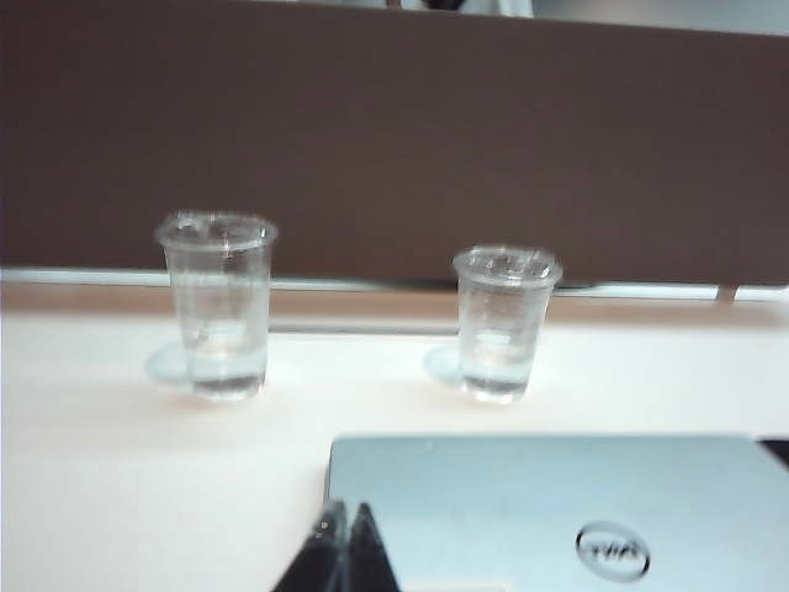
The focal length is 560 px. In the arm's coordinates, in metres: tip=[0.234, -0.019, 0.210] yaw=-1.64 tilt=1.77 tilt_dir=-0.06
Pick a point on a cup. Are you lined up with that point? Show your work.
Cup: at (217, 252)
Where the gripper would land if lowered vertically: below the picture
Gap right in the picture ≈ -0.136 m
Gap up in the picture ≈ 0.339 m
Picture right, in the arm's axes = (cos(yaw), sin(yaw)) = (cos(-1.64), sin(-1.64)) = (-0.069, -0.998)
Picture up, in the arm's axes = (-sin(yaw), cos(yaw)) = (0.998, -0.069)
Move = gap right · picture right + gap up · picture up = -0.136 · (-0.069, -0.998) + 0.339 · (0.998, -0.069) = (0.348, 0.112) m
New position = tip + move = (0.234, -0.019) + (0.348, 0.112) = (0.582, 0.093) m
Distance to move = √(0.348² + 0.112²) = 0.366 m
Lined up (within 0.02 m)? 0.366 ≥ 0.02, so no
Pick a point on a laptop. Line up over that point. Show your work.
Laptop: at (477, 512)
Where the gripper would land if lowered vertically: below the picture
Gap right in the picture ≈ 0.058 m
Gap up in the picture ≈ 0.214 m
Picture right, in the arm's axes = (cos(yaw), sin(yaw)) = (cos(-1.64), sin(-1.64)) = (-0.069, -0.998)
Picture up, in the arm's axes = (-sin(yaw), cos(yaw)) = (0.998, -0.069)
Move = gap right · picture right + gap up · picture up = 0.058 · (-0.069, -0.998) + 0.214 · (0.998, -0.069) = (0.210, -0.073) m
New position = tip + move = (0.234, -0.019) + (0.210, -0.073) = (0.444, -0.092) m
Distance to move = √(0.210² + (-0.073)²) = 0.222 m
Lined up to begin with (within 0.02 m)? 0.222 ≥ 0.02, so no
